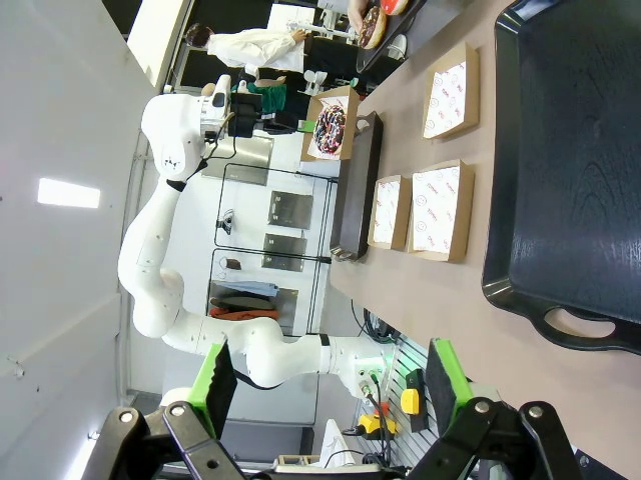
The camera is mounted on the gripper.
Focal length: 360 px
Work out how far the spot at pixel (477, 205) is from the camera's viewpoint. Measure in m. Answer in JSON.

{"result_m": 0.47}

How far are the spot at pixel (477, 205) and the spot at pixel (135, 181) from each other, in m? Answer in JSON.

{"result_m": 4.13}

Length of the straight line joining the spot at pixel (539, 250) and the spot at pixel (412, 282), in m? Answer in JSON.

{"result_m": 0.31}

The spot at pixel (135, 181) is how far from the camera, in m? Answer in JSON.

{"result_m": 3.79}

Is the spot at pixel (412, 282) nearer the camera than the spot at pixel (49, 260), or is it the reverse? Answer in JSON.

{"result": "spot at pixel (412, 282)"}

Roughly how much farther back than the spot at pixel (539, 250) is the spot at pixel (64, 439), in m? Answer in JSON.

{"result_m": 1.86}

